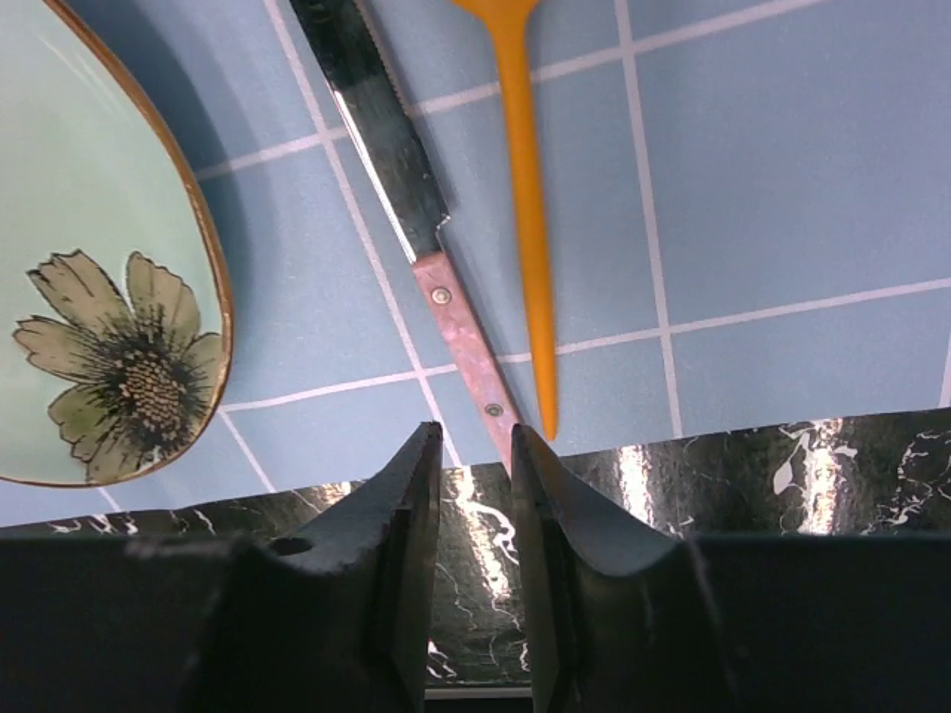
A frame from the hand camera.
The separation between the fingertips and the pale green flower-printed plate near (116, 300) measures 13.0 centimeters.
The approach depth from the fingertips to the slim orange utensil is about 5.9 centimeters.
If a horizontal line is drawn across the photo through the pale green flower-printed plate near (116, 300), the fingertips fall below it.
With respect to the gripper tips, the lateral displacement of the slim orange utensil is 1.0 centimeters to the right.
